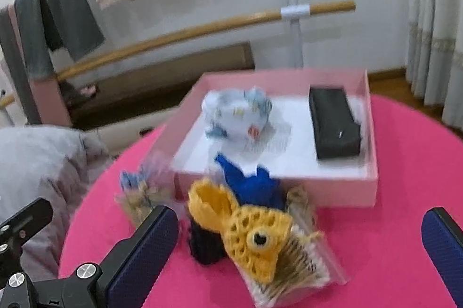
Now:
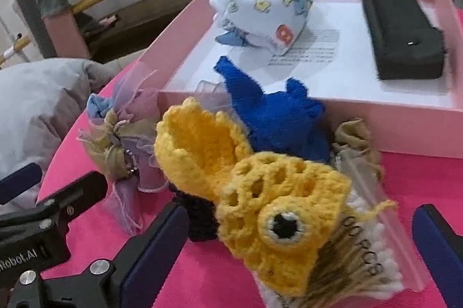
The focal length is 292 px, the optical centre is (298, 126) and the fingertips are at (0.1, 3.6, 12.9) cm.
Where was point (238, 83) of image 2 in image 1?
[229, 170]
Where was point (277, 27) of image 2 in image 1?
[248, 127]
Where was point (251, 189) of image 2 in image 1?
[242, 223]
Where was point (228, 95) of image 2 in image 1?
[224, 176]
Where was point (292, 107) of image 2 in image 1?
[260, 182]
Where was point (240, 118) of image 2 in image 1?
[231, 188]
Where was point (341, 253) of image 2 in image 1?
[292, 259]
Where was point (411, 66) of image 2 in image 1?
[339, 149]
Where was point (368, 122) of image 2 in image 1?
[305, 189]
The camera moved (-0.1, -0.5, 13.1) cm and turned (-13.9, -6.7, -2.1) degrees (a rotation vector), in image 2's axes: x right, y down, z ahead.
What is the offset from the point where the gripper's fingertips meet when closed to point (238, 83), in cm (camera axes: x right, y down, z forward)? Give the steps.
Match in image 1: (229, 170)
Lens distortion: small
Corrected for the turn = (229, 170) rotated by (13.9, 6.7, 2.1) degrees = (264, 97)
Parallax in x = 264 - 238 = 26 px
Pixels from centre = 264 - 298 = -34 px
Depth = (focal length · move right - pixels from centre · move ahead) / parallax = (292 · (-0.1) - (-34) · 13.1) / 26 = (-29.2 - (-445.4)) / 26 = 416.2 / 26 = 16.0 cm
Right of the camera = (x - centre x) · depth / focal length = (238 - 298) · 16.0 / 292 = -3.3 cm
Down from the camera = (y - centre y) · depth / focal length = (83 - 126) · 16.0 / 292 = -2.4 cm
Offset = (right, down, depth) - fingertips = (-3.3, -2.4, 16.0) - (0.1, 3.6, 12.9) = (-3.4, -6.0, 3.1) cm
Between the fingers? no
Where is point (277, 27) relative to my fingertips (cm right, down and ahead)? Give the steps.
Match in image 1: (248, 127)
Lens distortion: too large to triangulate
Depth by eye ≈ 25.4 cm
Right of the camera ≈ -1.9 cm
Down from the camera ≈ -9.0 cm
Offset = (right, down, depth) - fingertips = (-1.9, -9.0, 25.4) - (0.1, 3.6, 12.9) = (-2.0, -12.6, 12.5) cm
Between the fingers? no
